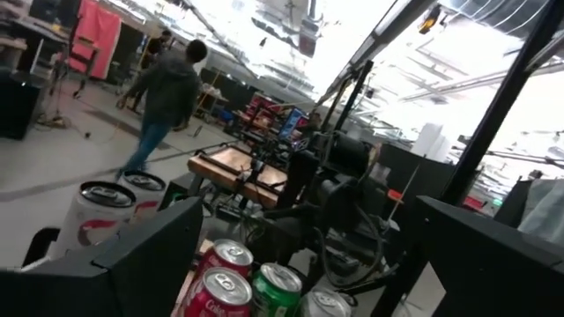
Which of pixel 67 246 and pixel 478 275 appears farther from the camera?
pixel 67 246

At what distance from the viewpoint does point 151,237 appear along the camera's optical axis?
0.239 ft

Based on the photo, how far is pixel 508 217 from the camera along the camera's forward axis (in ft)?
7.58

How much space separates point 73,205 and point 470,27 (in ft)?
12.02

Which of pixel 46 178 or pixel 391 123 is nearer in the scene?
pixel 46 178

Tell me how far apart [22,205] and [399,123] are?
15.763ft

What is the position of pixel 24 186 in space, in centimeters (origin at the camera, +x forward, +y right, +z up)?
(213.1, -195.7, -19.2)

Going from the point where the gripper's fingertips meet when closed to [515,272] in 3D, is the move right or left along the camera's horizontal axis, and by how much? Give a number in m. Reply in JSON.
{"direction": "right", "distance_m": 0.043}

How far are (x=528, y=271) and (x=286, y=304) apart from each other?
31.1 centimetres

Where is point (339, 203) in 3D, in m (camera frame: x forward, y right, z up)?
(0.403, 0.079, -0.061)

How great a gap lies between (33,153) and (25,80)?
711mm

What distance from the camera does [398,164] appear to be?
4316 millimetres

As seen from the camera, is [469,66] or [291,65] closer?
[469,66]

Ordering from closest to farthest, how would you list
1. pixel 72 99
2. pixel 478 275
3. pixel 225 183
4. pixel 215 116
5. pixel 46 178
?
pixel 478 275
pixel 225 183
pixel 46 178
pixel 72 99
pixel 215 116

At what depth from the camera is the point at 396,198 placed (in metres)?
3.89

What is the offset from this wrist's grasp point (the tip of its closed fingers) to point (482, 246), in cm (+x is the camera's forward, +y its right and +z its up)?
(-3.5, 4.2, -0.4)

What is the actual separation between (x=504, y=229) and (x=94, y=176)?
10.618 ft

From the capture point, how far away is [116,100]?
18.318ft

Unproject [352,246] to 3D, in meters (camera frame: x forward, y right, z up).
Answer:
(3.044, 0.729, -0.912)

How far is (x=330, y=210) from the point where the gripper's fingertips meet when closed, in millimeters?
301

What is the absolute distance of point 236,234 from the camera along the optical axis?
8.648 ft

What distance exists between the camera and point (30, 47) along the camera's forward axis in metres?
3.19

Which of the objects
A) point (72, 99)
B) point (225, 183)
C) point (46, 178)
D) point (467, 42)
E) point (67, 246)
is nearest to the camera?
point (67, 246)

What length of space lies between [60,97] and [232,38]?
289.3 centimetres

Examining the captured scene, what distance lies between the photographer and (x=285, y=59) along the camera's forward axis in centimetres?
509.3

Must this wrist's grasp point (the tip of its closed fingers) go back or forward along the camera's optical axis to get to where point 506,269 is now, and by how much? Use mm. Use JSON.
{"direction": "back", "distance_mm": 42}

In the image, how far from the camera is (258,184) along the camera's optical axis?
1870 millimetres
